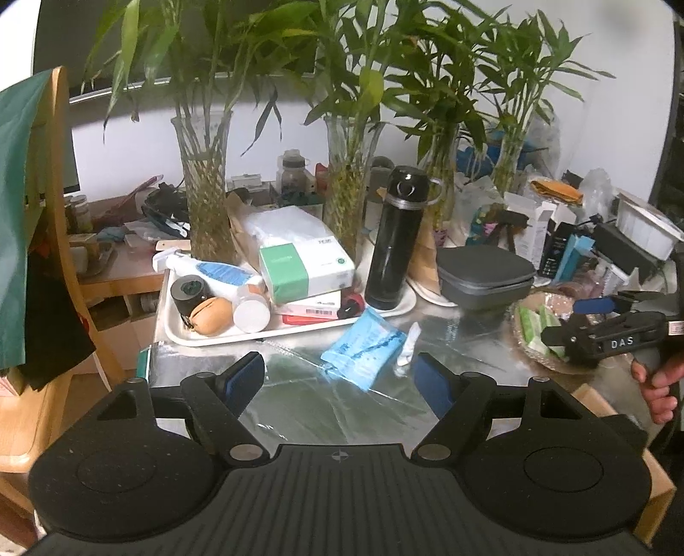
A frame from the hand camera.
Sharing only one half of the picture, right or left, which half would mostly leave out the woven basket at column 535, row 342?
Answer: left
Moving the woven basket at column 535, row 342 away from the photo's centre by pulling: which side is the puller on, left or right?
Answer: right
